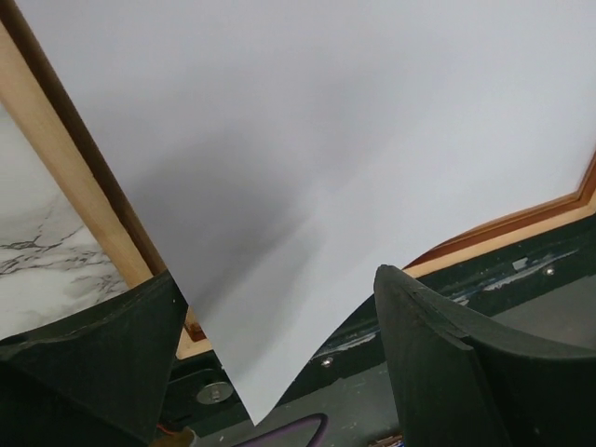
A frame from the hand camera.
the surface at (39, 147)-the surface at (149, 172) closer to camera	The surface at (39, 147)
the surface at (18, 88) range from camera	0.123 m
depth to the surface at (64, 134)	0.136 m
the surface at (568, 54) vs the surface at (133, 204) farther	The surface at (568, 54)
